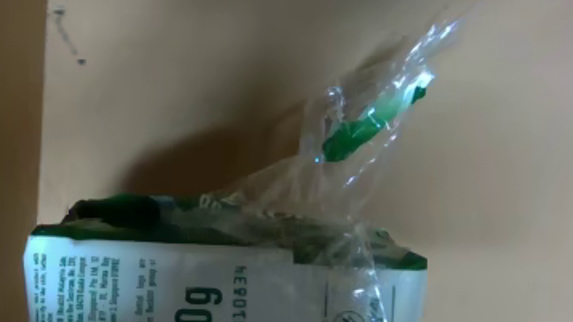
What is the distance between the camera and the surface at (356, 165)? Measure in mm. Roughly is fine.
118 millimetres

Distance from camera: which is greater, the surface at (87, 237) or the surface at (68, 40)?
The surface at (68, 40)

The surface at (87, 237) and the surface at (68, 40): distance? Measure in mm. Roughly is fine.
71 millimetres

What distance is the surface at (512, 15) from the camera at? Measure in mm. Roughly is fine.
119 millimetres

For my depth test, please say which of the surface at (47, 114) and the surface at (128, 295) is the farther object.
The surface at (47, 114)

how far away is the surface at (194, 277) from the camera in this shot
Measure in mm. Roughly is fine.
62 millimetres

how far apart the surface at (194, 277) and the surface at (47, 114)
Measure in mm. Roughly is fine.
77 millimetres

